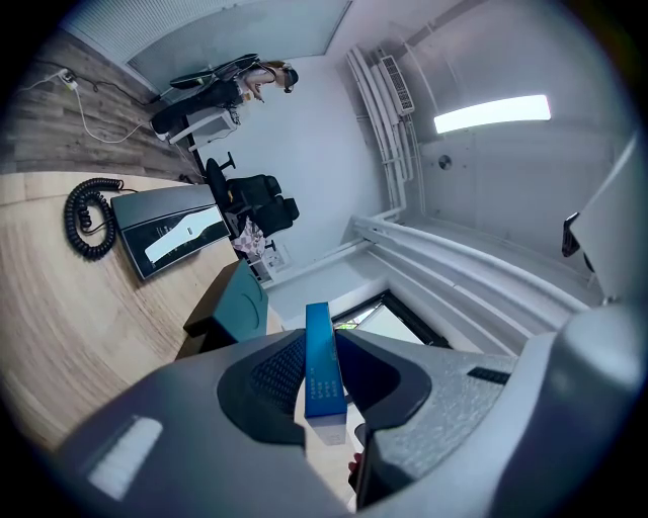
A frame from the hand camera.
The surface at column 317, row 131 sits 1.97 meters from the camera.
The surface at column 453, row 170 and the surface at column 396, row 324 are 2.25 meters apart.
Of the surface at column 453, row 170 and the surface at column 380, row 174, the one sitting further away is the surface at column 380, row 174.
